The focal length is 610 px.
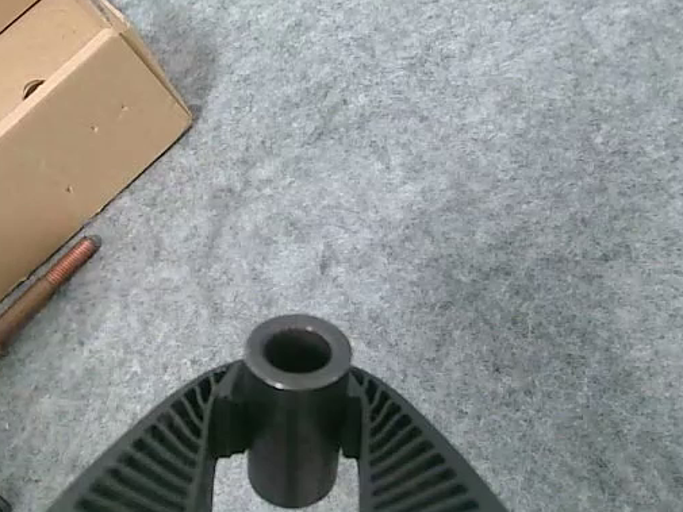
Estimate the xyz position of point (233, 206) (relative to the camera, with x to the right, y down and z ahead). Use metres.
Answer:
(-0.051, -0.024, 0.289)

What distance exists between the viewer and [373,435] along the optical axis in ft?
0.358

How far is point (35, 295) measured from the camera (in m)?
0.291

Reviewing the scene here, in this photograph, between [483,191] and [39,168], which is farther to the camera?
[39,168]

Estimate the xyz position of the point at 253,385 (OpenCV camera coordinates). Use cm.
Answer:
(-1.6, 2.4, 11.2)

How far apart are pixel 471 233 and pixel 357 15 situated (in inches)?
5.45

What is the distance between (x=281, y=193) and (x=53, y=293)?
0.124 meters

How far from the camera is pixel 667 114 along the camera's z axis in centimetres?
24.3

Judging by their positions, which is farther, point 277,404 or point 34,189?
point 34,189

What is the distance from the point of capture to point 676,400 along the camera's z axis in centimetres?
20.1

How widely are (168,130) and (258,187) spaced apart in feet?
0.193

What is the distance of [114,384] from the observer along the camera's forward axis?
0.268 m

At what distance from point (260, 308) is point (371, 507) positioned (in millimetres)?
177

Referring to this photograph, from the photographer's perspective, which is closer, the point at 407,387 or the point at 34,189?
the point at 407,387

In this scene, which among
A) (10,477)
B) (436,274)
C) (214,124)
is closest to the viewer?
(436,274)

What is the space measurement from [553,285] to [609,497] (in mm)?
75

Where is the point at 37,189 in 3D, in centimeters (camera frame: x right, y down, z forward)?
(-14.1, -3.1, 28.2)

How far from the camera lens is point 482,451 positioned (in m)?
0.212

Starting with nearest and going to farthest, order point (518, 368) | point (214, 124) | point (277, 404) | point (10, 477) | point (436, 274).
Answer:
point (277, 404) < point (518, 368) < point (436, 274) < point (10, 477) < point (214, 124)

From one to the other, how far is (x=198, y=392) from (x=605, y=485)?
14.7 centimetres

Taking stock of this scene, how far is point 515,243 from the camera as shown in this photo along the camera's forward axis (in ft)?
0.785

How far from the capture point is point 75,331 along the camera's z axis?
11.28 inches

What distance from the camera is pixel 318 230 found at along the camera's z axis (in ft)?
0.881
